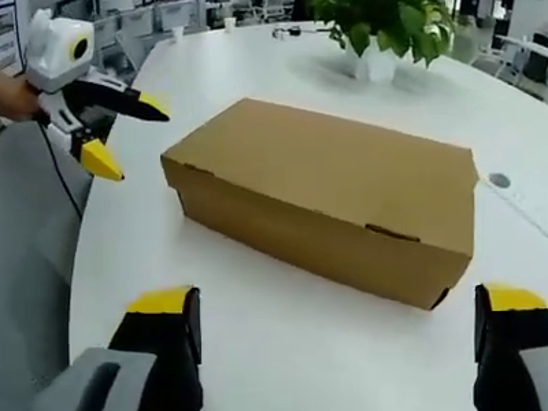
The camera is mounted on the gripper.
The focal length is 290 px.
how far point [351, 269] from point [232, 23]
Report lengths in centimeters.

154.9 cm

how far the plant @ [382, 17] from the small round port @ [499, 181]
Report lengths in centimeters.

43.1 cm

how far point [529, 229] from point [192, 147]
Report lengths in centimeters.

42.0 cm

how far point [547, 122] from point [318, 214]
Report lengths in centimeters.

73.6 cm

